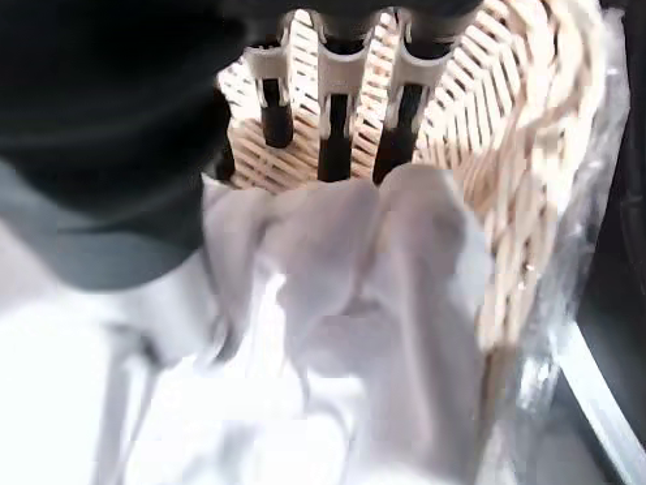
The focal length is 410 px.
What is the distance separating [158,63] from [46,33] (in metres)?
0.02

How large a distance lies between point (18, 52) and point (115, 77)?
1.4 cm

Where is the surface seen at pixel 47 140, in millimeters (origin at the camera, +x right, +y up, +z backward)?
(-41, 15, -59)

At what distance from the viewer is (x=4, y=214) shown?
81 millimetres

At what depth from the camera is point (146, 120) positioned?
0.206 ft

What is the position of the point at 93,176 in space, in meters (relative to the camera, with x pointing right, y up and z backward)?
(-0.041, 0.012, -0.070)

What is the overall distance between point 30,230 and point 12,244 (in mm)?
33

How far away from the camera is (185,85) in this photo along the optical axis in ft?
0.20

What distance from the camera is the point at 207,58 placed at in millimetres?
61

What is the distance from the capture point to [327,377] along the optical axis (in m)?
0.11

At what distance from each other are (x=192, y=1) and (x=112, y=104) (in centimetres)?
1.8

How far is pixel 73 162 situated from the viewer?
0.218 ft

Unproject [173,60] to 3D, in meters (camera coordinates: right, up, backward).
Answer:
(-0.021, 0.026, -0.058)

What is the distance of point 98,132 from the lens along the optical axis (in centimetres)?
6.1

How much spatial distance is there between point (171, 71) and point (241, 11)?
1.4 cm

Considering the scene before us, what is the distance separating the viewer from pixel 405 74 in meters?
0.13

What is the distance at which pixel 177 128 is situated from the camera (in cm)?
6.8
